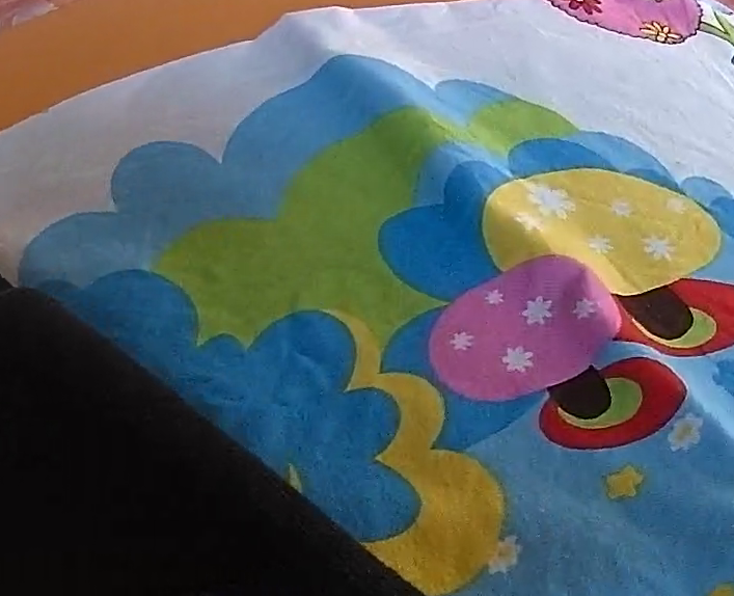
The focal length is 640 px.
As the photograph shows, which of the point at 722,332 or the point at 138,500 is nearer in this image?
the point at 138,500

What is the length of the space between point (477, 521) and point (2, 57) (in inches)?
11.78

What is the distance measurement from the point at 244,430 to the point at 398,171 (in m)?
0.094

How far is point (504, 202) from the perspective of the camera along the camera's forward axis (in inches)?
7.22

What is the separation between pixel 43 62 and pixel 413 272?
20.8cm

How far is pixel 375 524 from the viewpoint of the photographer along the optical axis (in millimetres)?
130

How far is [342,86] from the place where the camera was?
0.218m

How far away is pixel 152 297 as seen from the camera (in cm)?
16.8

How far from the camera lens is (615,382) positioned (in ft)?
0.488

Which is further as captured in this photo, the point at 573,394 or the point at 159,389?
the point at 573,394

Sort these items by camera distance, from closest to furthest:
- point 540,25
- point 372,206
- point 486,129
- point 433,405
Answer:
point 433,405
point 372,206
point 486,129
point 540,25

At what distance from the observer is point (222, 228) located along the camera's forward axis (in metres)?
0.184

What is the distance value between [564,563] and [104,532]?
0.300 feet

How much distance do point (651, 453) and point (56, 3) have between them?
1.239 ft

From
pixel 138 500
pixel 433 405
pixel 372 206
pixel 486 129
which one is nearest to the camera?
pixel 138 500

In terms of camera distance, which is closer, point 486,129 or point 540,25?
point 486,129

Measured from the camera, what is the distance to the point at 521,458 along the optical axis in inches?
5.43

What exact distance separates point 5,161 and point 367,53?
5.34 inches

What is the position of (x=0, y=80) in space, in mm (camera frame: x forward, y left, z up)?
(247, 170, 104)

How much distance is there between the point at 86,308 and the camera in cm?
16.5

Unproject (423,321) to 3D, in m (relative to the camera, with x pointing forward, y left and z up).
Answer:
(0.165, -0.014, -0.006)

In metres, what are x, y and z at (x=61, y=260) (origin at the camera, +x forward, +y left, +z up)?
(0.175, 0.091, 0.014)

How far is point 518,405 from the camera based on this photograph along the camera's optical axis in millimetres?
147
